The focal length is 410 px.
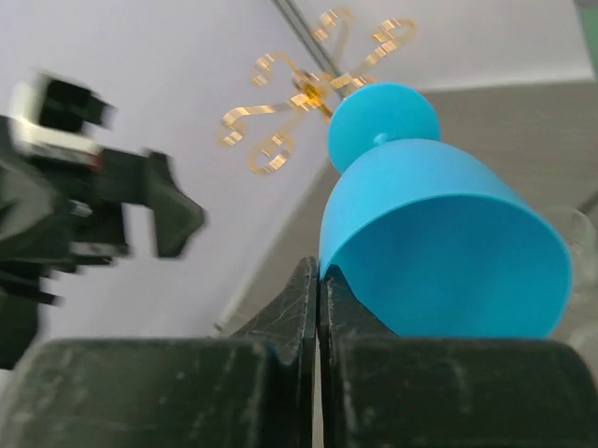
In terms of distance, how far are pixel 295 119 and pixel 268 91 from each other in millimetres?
96

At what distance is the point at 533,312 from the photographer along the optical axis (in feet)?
0.434

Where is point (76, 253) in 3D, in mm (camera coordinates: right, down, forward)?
(-161, 21, 304)

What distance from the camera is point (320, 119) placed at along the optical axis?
100.9cm

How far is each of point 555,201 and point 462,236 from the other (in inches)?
19.21

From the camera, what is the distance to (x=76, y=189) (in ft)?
1.082

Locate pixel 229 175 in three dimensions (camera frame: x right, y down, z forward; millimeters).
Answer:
(-146, -103, 874)

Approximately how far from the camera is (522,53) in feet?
2.232

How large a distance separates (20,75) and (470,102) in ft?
2.489

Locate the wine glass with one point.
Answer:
(444, 247)

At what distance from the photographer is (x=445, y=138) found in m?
0.749

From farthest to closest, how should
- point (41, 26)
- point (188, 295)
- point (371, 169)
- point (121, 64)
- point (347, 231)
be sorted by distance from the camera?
point (188, 295) → point (121, 64) → point (41, 26) → point (371, 169) → point (347, 231)

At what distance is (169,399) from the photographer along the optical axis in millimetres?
32

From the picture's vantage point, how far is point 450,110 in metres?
0.784

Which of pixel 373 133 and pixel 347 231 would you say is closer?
pixel 347 231

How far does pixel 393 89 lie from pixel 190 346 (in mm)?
248

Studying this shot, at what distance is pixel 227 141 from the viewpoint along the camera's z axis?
858 mm

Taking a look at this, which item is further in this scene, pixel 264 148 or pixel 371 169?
pixel 264 148
